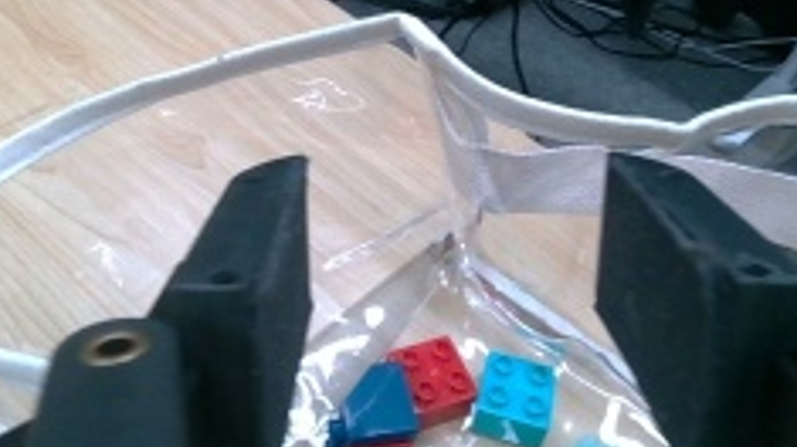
Find the true width of the teal toy brick located at (513, 404). Answer: I'd estimate 3.1 centimeters.
Any idea how far the block located at (439, 377) is from the teal toy brick located at (513, 404)? Answer: The distance is about 3.3 centimeters.
How far is the teal toy brick located at (513, 404) from me, looking through this camera? Answer: Around 31.4 centimeters.
